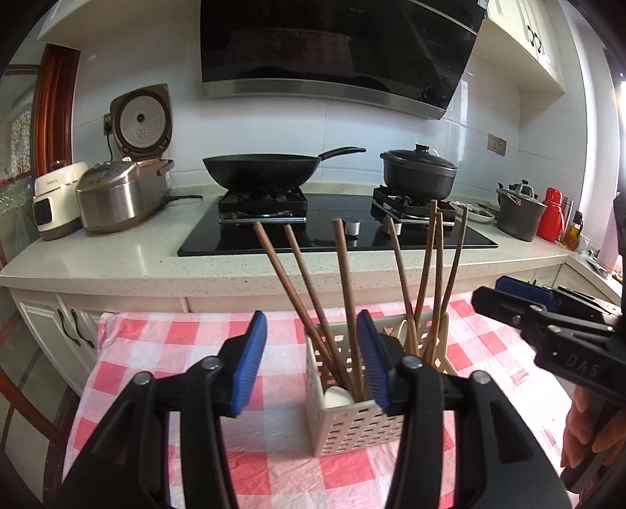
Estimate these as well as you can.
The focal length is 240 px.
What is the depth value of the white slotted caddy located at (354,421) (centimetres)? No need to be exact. 16 centimetres.
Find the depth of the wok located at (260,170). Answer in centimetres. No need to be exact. 48 centimetres.
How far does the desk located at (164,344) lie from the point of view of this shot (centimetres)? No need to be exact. 33 centimetres.
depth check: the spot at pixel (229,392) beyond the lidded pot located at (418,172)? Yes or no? No.
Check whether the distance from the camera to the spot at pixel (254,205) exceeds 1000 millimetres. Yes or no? No.
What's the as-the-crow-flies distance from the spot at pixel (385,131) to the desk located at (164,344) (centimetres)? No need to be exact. 101 centimetres.
